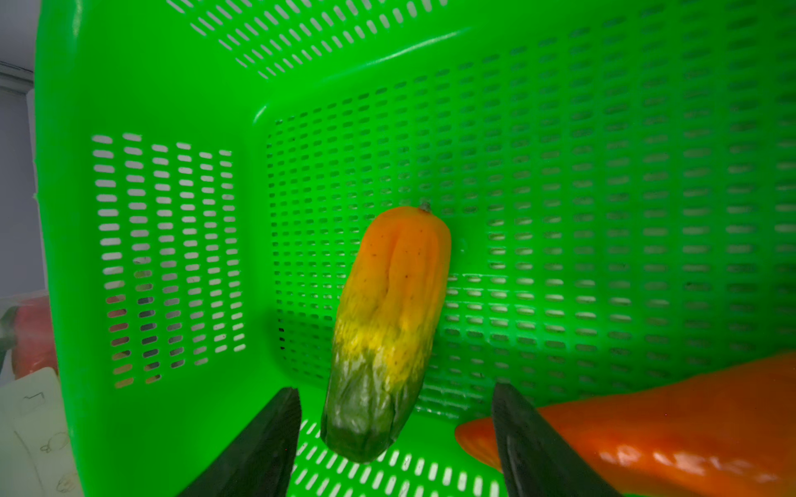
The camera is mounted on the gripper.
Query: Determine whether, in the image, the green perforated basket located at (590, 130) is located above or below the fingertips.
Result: Above.
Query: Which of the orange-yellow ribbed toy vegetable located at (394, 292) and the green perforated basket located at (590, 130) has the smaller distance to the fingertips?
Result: The orange-yellow ribbed toy vegetable.
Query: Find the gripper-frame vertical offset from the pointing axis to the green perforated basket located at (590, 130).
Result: 0.073 m up.
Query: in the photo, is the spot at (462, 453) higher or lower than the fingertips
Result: Lower.
